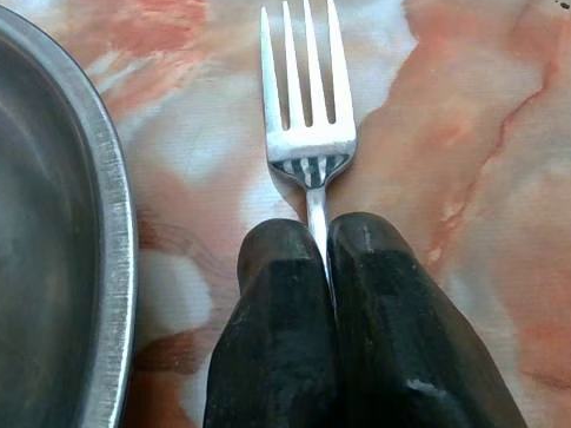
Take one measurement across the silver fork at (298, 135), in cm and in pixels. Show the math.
Physical size ≈ 2.4 cm
Edges: (266, 138), (355, 132)
Apparent size = √((355 − 266)² + (138 − 132)²) = 89 px
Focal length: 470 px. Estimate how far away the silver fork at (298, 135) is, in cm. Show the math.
Depth = focal length × physical size ÷ apparent size = 470 × 2.4 ÷ 89 = 12.7 cm
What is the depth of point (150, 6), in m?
0.163
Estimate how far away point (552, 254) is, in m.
0.107
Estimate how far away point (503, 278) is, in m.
0.104
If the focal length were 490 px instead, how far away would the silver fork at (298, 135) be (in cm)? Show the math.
Depth = focal length × physical size ÷ apparent size = 490 × 2.4 ÷ 89 = 13.2 cm
